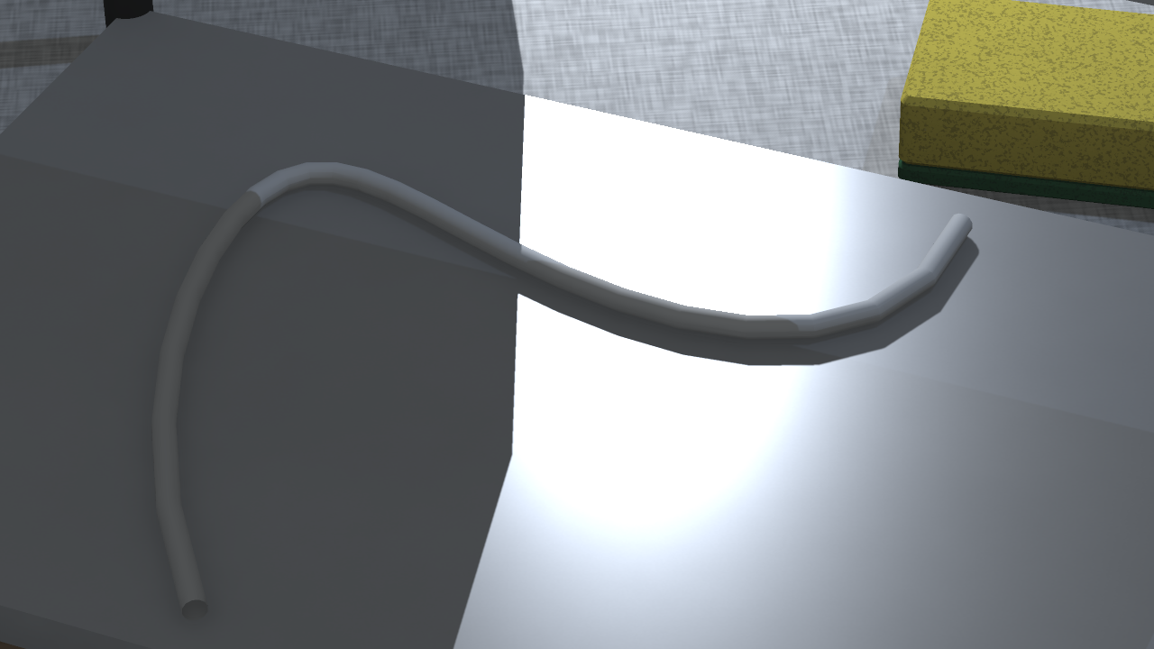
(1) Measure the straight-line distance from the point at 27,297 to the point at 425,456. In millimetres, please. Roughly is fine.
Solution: 139 mm
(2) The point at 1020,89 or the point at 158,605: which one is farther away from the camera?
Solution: the point at 1020,89
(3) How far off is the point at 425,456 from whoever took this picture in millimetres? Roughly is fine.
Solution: 1059 mm
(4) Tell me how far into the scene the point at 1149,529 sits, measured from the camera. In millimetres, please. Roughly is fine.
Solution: 1029 mm
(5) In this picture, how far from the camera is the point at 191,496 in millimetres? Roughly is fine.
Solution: 1047 mm
